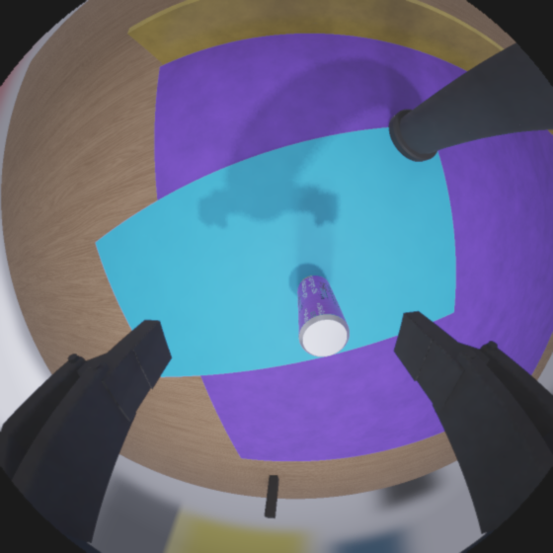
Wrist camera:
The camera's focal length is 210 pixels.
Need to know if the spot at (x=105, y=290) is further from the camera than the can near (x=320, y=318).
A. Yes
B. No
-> A
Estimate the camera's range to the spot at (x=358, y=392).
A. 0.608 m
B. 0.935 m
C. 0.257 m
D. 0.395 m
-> D
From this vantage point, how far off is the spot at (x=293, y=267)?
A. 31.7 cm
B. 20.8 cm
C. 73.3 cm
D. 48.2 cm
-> A
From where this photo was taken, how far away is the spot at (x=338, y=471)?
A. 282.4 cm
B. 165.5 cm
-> B
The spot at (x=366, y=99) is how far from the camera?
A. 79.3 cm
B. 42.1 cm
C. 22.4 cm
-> C
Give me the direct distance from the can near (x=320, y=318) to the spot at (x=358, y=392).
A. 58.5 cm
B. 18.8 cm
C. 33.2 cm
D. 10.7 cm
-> C
